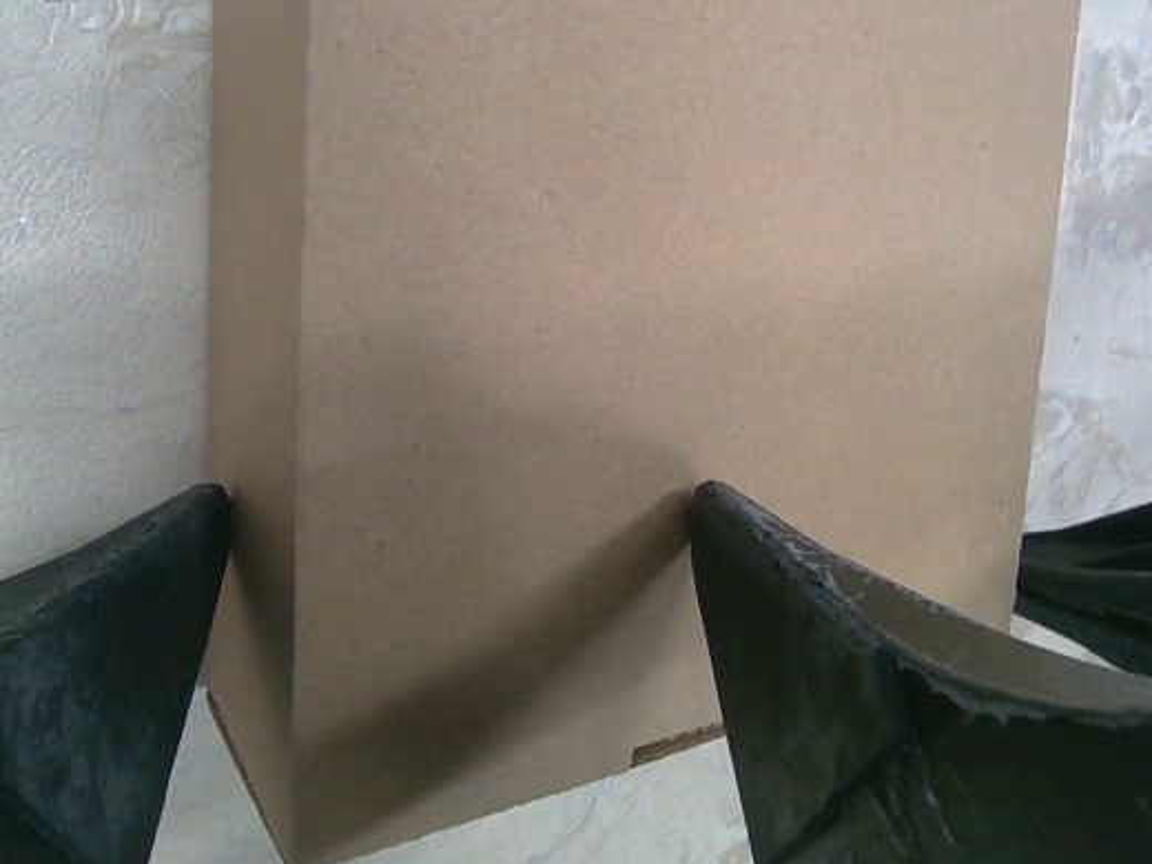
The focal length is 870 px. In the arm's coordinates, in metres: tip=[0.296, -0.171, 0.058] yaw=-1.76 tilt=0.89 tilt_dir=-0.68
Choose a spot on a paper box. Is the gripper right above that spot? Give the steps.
Paper box: at (641, 142)
Spot straight below the gripper: (459, 506)
Gap right in the image: about 0.022 m
Gap up in the image: about 0.061 m
Image right, in the arm's axes = (cos(yaw), sin(yaw)) = (cos(-1.76), sin(-1.76)) = (-0.188, -0.982)
Image up, in the arm's axes = (-sin(yaw), cos(yaw)) = (0.982, -0.188)
Move = gap right * image right + gap up * image up = 0.022 * (-0.188, -0.982) + 0.061 * (0.982, -0.188) = (0.056, -0.033) m
Goal = tip + move = (0.296, -0.171) + (0.056, -0.033) = (0.352, -0.204) m
Length of the move = sqrt(0.056^2 + (-0.033)^2) = 0.065 m
Lined up (within 0.02 m)? 0.065 >= 0.02, so no
